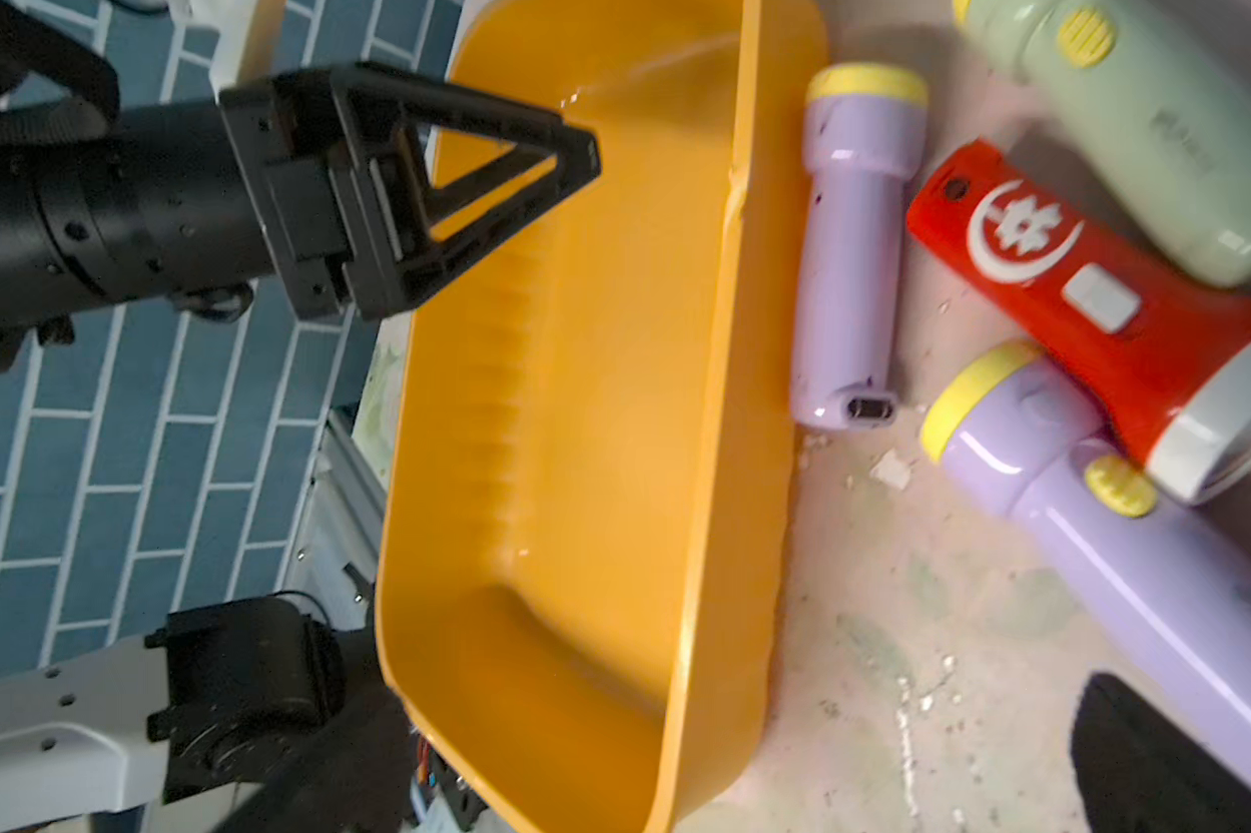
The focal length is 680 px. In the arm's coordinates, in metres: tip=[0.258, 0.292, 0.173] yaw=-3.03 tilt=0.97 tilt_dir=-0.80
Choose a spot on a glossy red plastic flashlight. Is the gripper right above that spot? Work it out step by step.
Glossy red plastic flashlight: pixel (1199, 365)
Going straight down, the gripper lands at: (1075, 602)
Error right in the picture ≈ 0.048 m
Error up in the picture ≈ 0.057 m
Picture right, in the arm's axes = (cos(yaw), sin(yaw)) = (cos(-3.03), sin(-3.03)) = (-0.994, -0.111)
Picture up, in the arm's axes = (-sin(yaw), cos(yaw)) = (0.111, -0.994)
Move = error right × picture right + error up × picture up = 0.048 × (-0.994, -0.111) + 0.057 × (0.111, -0.994) = (-0.041, -0.062) m
New position = tip + move = (0.258, 0.292) + (-0.041, -0.062) = (0.217, 0.230) m
Distance to move = √((-0.041)² + (-0.062)²) = 0.074 m
Lined up (within 0.02 m)? 0.074 ≥ 0.02, so no
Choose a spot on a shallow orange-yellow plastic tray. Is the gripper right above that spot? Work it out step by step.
Shallow orange-yellow plastic tray: pixel (578, 583)
Going straight down, the gripper lands at: (1075, 602)
Error right in the picture ≈ -0.253 m
Error up in the picture ≈ -0.012 m (as if seen from straight overhead; perspective puts the point's pixel above the landing spot)
Picture right, in the arm's axes = (cos(yaw), sin(yaw)) = (cos(-3.03), sin(-3.03)) = (-0.994, -0.111)
Picture up, in the arm's axes = (-sin(yaw), cos(yaw)) = (0.111, -0.994)
Move = error right × picture right + error up × picture up = -0.253 × (-0.994, -0.111) + (-0.012) × (0.111, -0.994) = (0.250, 0.040) m
New position = tip + move = (0.258, 0.292) + (0.250, 0.040) = (0.508, 0.332) m
Distance to move = √(0.250² + 0.040²) = 0.253 m
Lined up (within 0.02 m)? 0.253 ≥ 0.02, so no
